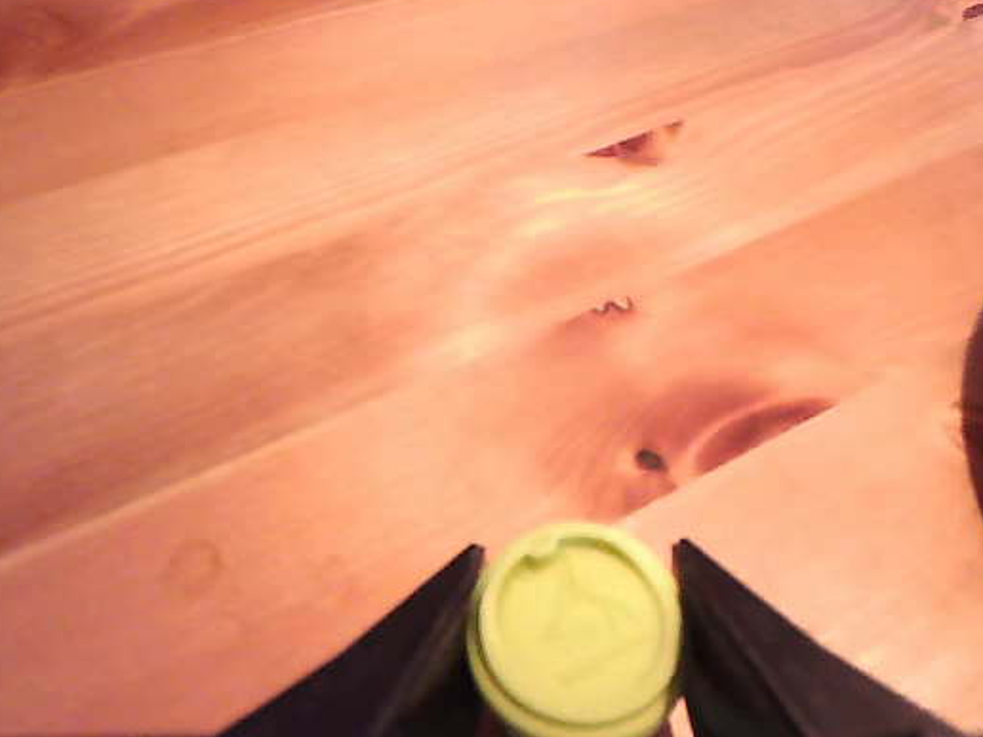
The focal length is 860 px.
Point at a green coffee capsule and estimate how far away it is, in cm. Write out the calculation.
Position in the image: (574, 642)
Edges: (513, 545), (649, 736)
Span in the image = sqrt((649 - 513)**2 + (736 - 545)**2) = 234 px
Physical span ~ 2.9 cm
Depth = focal length * physical span / span in the image = 860 * 2.9 / 234 = 10.7 cm
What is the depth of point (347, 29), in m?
0.253
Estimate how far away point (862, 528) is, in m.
0.158
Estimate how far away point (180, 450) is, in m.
0.162
